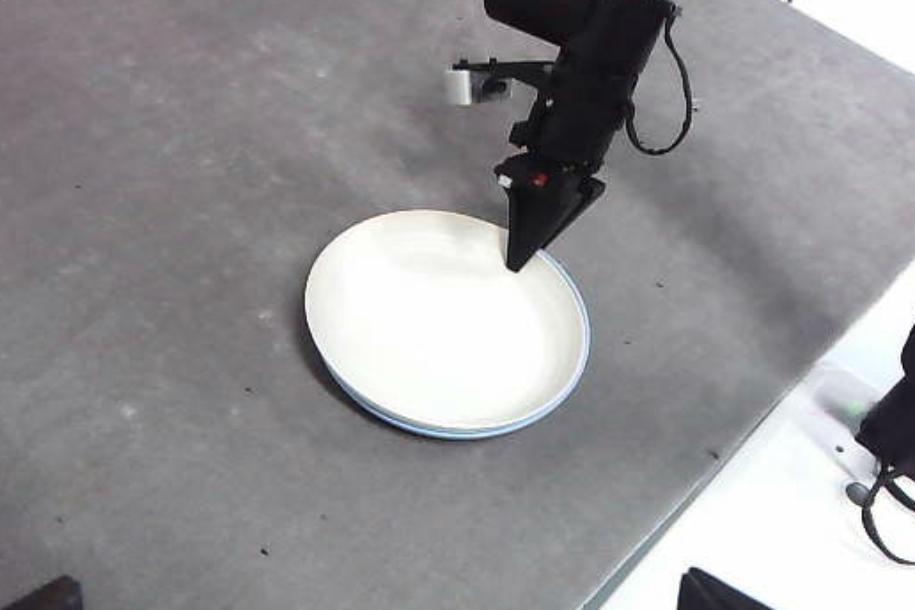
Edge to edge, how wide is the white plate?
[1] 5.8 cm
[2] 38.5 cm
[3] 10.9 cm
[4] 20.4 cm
[4]
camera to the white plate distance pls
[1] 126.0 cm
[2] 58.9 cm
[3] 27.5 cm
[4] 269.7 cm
[2]
